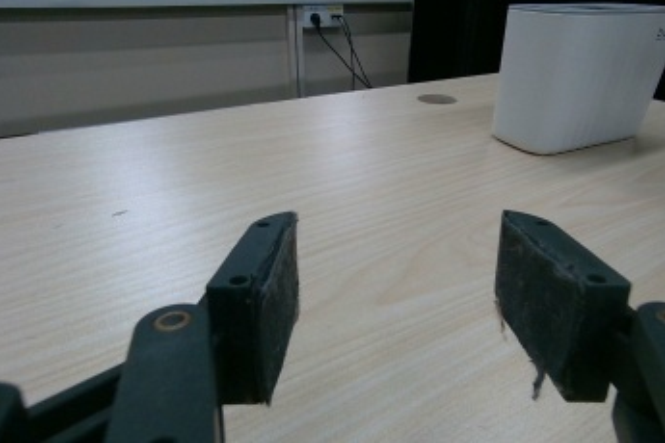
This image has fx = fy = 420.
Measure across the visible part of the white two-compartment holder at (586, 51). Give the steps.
Actual size ≈ 14.5 cm
Edge pixels: (500, 78), (660, 78)
Size in pixels = 660 − 500 = 160 px
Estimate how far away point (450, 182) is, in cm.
30.7
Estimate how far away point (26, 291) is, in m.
0.192
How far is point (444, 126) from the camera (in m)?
0.419
